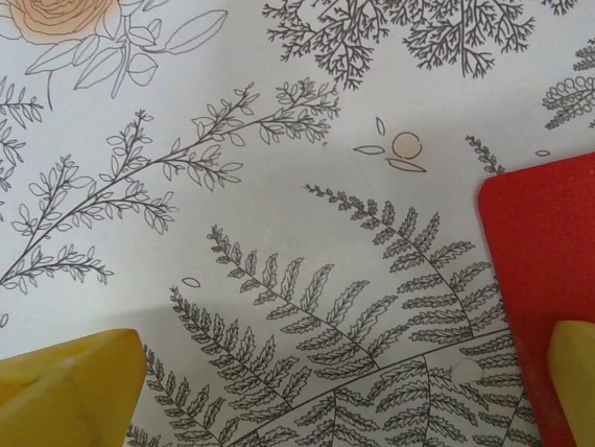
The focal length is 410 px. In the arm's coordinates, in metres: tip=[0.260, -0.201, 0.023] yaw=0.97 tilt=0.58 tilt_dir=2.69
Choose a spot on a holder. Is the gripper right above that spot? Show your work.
Holder: at (585, 249)
Going straight down, the gripper lands at: (349, 336)
Error right in the picture ≈ 0.057 m
Error up in the picture ≈ 0.021 m
Picture right, in the arm's axes = (cos(yaw), sin(yaw)) = (cos(0.97), sin(0.97)) = (0.565, 0.825)
Picture up, in the arm's axes = (-sin(yaw), cos(yaw)) = (-0.825, 0.565)
Move = error right · picture right + error up · picture up = 0.057 · (0.565, 0.825) + 0.021 · (-0.825, 0.565) = (0.015, 0.059) m
New position = tip + move = (0.260, -0.201) + (0.015, 0.059) = (0.275, -0.142) m
Length of the move = √(0.015² + 0.059²) = 0.061 m
Lined up (within 0.02 m)? 0.061 ≥ 0.02, so no
